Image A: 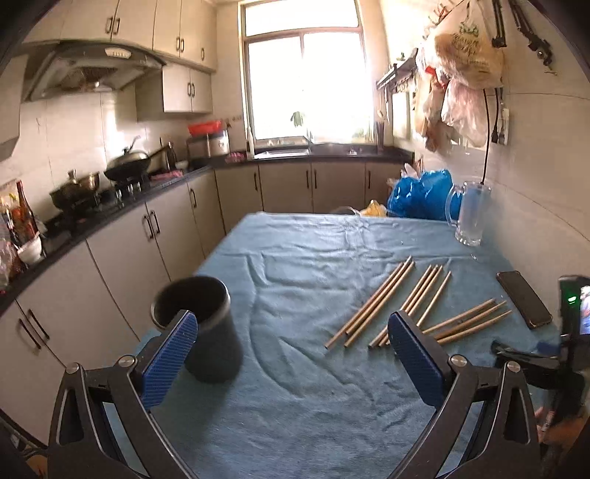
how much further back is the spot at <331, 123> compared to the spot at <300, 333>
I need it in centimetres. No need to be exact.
~156cm
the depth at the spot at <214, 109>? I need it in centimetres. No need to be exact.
~182cm
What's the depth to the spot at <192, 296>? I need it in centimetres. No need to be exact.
~22cm
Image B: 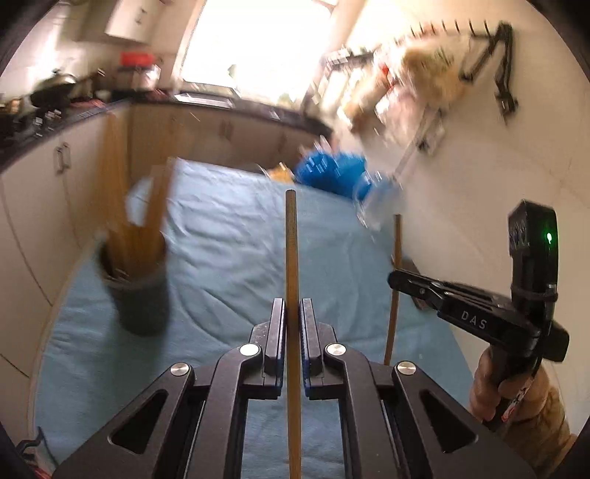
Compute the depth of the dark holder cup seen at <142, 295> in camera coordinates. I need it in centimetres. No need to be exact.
~17cm
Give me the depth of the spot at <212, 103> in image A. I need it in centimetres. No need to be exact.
~179cm
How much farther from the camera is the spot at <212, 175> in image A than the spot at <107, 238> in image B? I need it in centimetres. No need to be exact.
138cm
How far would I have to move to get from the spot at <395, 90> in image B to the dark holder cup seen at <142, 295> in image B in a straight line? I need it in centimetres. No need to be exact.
~94cm
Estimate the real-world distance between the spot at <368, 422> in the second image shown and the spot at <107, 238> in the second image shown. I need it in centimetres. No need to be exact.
~24cm
